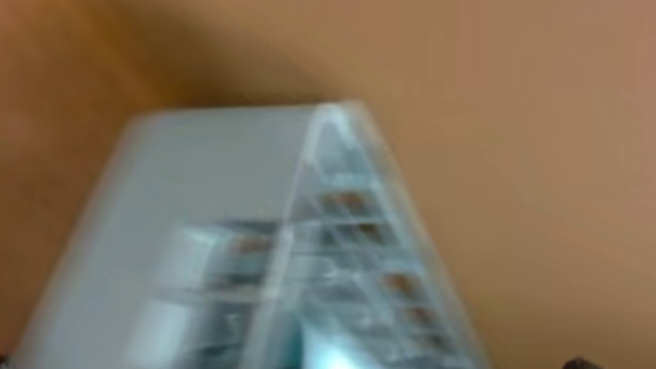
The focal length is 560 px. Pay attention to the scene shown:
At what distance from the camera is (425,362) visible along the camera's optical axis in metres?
0.492

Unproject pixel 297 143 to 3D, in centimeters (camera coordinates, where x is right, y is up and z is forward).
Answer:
(-1.3, 1.6, 22.7)

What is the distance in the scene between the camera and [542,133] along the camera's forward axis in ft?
0.818

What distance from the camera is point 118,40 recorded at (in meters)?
0.249

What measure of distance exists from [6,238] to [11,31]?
7.9cm

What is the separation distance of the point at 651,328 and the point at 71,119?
0.382m

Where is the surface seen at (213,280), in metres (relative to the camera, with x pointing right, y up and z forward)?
(-0.042, -0.035, 0.201)

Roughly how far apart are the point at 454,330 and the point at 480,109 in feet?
0.852

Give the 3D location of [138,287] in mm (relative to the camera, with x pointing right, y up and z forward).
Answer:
(-72, -39, 208)

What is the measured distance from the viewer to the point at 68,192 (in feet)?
0.744

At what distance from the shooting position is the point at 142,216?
9.01 inches

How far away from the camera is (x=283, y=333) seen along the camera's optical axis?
18.8cm

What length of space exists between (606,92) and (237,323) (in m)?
0.164

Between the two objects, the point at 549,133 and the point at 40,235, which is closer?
the point at 40,235

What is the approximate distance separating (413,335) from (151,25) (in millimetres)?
321

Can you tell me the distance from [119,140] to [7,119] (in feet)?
0.188

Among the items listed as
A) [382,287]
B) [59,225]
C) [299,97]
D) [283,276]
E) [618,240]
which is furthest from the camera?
[382,287]

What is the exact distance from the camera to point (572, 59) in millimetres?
212

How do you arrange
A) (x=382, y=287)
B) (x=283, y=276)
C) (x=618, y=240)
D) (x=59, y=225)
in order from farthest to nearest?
(x=382, y=287) → (x=618, y=240) → (x=59, y=225) → (x=283, y=276)

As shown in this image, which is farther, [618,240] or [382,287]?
[382,287]

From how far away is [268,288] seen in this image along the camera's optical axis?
0.631 ft

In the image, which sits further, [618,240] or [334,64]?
[618,240]

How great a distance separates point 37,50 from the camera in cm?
21.5
